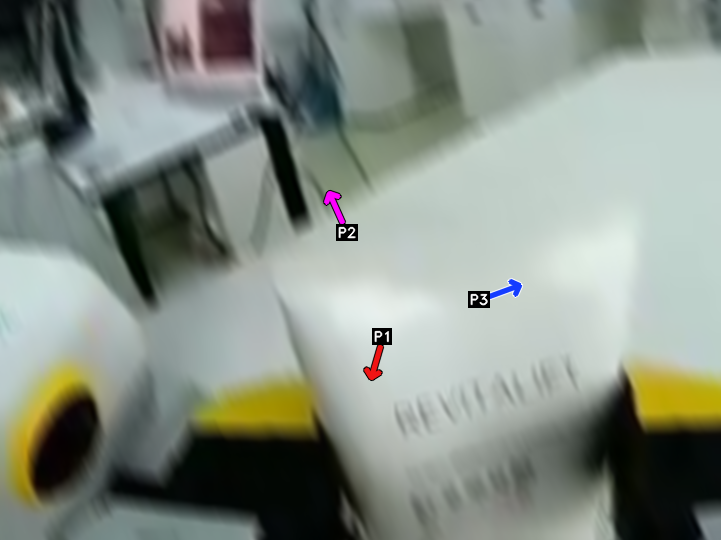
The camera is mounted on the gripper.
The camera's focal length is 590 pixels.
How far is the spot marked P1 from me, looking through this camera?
3.5 inches

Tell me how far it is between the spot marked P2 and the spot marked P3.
108.0 inches

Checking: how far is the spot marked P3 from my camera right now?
3.5 inches

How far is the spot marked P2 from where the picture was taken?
110.3 inches

